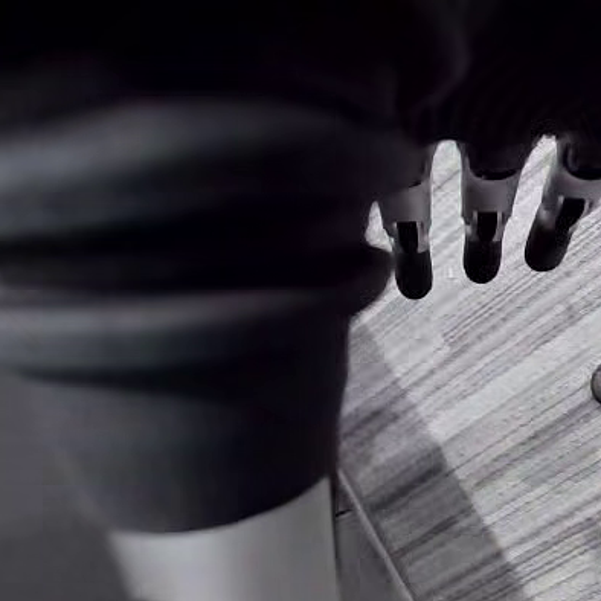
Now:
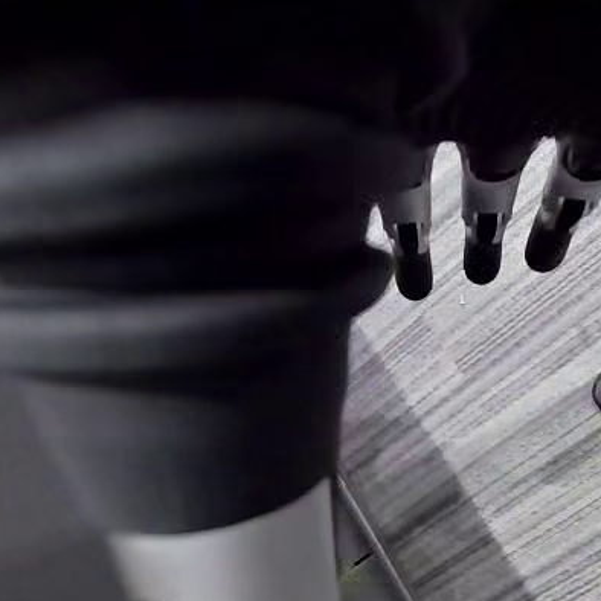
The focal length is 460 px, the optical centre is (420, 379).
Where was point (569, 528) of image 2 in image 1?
[550, 501]
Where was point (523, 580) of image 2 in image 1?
[502, 551]
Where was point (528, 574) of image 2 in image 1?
[507, 545]
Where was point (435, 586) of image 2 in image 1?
[417, 555]
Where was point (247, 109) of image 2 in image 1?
on the gripper
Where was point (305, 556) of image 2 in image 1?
on the gripper
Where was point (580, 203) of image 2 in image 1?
on the gripper
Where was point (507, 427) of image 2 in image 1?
[492, 401]
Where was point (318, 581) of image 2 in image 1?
on the gripper
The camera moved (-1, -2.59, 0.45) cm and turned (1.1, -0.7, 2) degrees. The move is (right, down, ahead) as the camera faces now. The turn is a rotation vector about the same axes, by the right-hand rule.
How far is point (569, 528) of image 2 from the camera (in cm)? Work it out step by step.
Same point in image 1: (550, 501)
Lens distortion: small
Corrected for the turn = (550, 501) rotated by (-1.1, 0.7, -2) degrees = (561, 506)
Disparity in y = 506 - 528 = -22 px
Pixels from centre = 506 - 379 = 127 px
Depth = (focal length * move down - pixels from centre * move ahead) / disparity = (460 * (-2.59) - 127 * 0.45) / (-22) = (-1191.4 - 57.15) / (-22) = -1248.55 / (-22) = 56.8 cm
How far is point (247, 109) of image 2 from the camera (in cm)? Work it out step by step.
Same point in image 1: it moves with the camera, so can't triangulate
Estimated depth ≈ 4.0 cm
